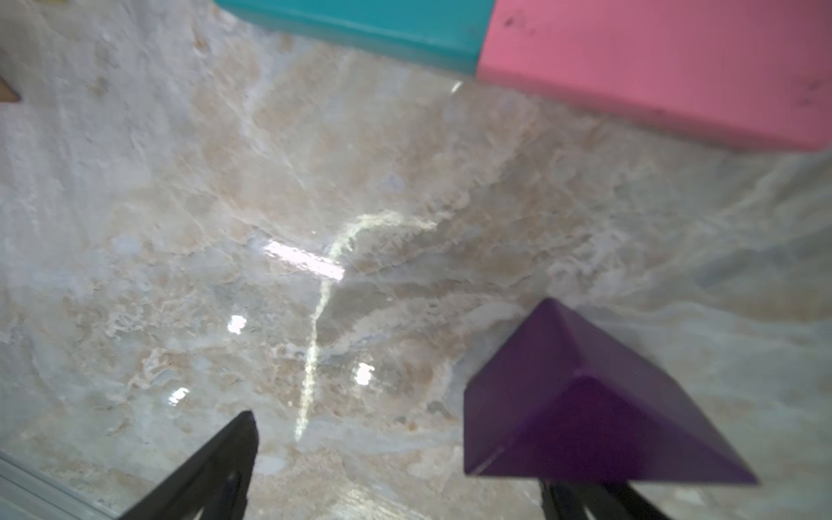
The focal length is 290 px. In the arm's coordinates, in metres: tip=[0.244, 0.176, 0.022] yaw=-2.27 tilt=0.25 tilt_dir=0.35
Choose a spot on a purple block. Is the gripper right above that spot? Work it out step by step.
Purple block: at (576, 412)
Spot straight below the gripper: (407, 393)
Gap right in the image ≈ 0.040 m
Gap up in the image ≈ 0.033 m, after correcting for the viewing angle (in raw pixels, the point is below the landing spot)
Image right, in the arm's axes = (cos(yaw), sin(yaw)) = (cos(-2.27), sin(-2.27)) = (-0.644, -0.765)
Image up, in the arm's axes = (-sin(yaw), cos(yaw)) = (0.765, -0.644)
Move = gap right × image right + gap up × image up = 0.040 × (-0.644, -0.765) + 0.033 × (0.765, -0.644) = (-0.001, -0.052) m
Target = tip + move = (0.244, 0.176) + (-0.001, -0.052) = (0.243, 0.124) m
Distance to move = √((-0.001)² + (-0.052)²) = 0.052 m
Lined up (within 0.02 m)? 0.052 ≥ 0.02, so no
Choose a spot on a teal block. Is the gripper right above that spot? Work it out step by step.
Teal block: at (423, 31)
Spot straight below the gripper: (407, 393)
Gap right in the image ≈ 0.004 m
Gap up in the image ≈ 0.100 m
Image right, in the arm's axes = (cos(yaw), sin(yaw)) = (cos(-2.27), sin(-2.27)) = (-0.644, -0.765)
Image up, in the arm's axes = (-sin(yaw), cos(yaw)) = (0.765, -0.644)
Move = gap right × image right + gap up × image up = 0.004 × (-0.644, -0.765) + 0.100 × (0.765, -0.644) = (0.074, -0.067) m
Target = tip + move = (0.244, 0.176) + (0.074, -0.067) = (0.318, 0.109) m
Distance to move = √(0.074² + (-0.067)²) = 0.100 m
Lined up (within 0.02 m)? 0.100 ≥ 0.02, so no
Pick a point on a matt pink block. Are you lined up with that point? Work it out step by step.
Matt pink block: at (712, 69)
Spot straight below the gripper: (407, 393)
Gap right in the image ≈ 0.054 m
Gap up in the image ≈ 0.093 m
Image right, in the arm's axes = (cos(yaw), sin(yaw)) = (cos(-2.27), sin(-2.27)) = (-0.644, -0.765)
Image up, in the arm's axes = (-sin(yaw), cos(yaw)) = (0.765, -0.644)
Move = gap right × image right + gap up × image up = 0.054 × (-0.644, -0.765) + 0.093 × (0.765, -0.644) = (0.036, -0.101) m
Target = tip + move = (0.244, 0.176) + (0.036, -0.101) = (0.280, 0.075) m
Distance to move = √(0.036² + (-0.101)²) = 0.107 m
Lined up (within 0.02 m)? 0.107 ≥ 0.02, so no
